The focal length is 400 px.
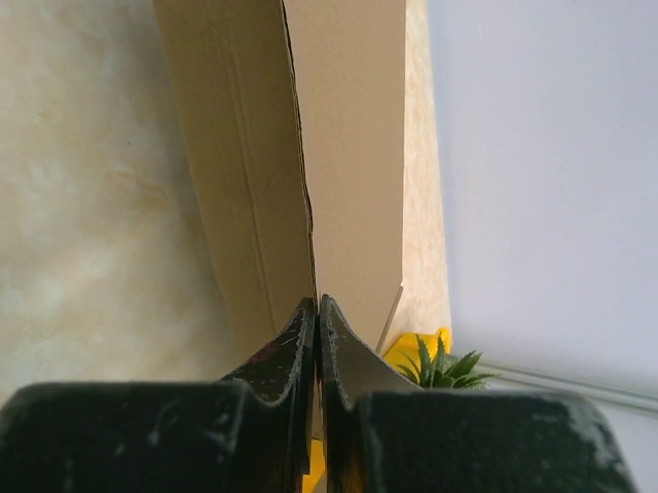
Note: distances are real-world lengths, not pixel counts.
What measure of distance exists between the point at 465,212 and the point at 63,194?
0.65 metres

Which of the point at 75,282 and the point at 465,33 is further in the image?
the point at 465,33

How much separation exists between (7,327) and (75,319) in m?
0.03

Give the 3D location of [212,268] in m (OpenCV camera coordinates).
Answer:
(-0.074, 0.012, 0.257)

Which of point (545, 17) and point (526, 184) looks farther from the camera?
point (526, 184)

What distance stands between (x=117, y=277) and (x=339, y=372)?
0.541 feet

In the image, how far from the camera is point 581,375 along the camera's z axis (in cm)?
76.2

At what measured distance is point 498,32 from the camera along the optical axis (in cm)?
55.8

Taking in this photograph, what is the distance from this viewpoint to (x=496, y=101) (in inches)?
23.68

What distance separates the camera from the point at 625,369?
0.71 m

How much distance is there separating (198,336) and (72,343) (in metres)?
0.08

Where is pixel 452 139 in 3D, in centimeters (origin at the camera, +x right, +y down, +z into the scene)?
(20.4, -18.2, 66.0)

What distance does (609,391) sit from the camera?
734 mm

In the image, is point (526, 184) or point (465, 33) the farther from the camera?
point (526, 184)

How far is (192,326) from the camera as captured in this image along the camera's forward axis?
24.8 cm

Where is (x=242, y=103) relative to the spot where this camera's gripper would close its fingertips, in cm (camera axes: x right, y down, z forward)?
(-2.9, -7.5, 0.2)

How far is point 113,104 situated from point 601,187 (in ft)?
2.12

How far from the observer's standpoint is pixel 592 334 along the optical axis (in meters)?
0.71

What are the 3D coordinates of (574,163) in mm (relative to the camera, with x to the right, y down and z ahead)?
(364, -128, 592)

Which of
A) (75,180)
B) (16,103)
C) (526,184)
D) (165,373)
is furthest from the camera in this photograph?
(526,184)

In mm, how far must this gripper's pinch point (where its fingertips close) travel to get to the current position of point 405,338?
428

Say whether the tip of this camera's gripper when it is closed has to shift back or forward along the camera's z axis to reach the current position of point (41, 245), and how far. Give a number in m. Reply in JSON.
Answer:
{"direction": "forward", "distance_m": 0.024}

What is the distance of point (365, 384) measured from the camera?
0.07 meters

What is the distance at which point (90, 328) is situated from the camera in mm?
193

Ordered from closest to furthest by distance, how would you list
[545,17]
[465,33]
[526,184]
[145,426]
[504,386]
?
[145,426]
[545,17]
[465,33]
[526,184]
[504,386]

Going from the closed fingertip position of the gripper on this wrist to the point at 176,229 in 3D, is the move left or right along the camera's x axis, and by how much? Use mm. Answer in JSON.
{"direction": "left", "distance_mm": 84}
